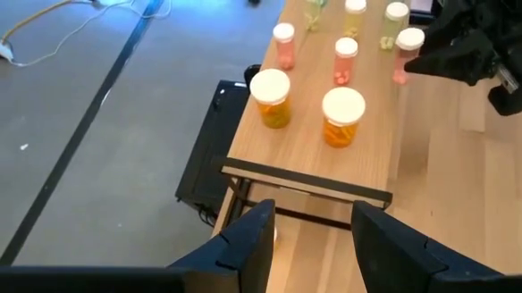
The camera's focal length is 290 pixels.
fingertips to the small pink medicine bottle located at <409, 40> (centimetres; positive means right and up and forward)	12.5, 7.5, 25.3
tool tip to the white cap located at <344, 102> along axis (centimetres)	22.9
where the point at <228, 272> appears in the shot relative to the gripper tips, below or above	below
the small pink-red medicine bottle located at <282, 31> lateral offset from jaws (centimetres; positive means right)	-1.8
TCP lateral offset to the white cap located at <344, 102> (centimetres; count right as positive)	5.2
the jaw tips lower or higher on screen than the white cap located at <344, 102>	lower
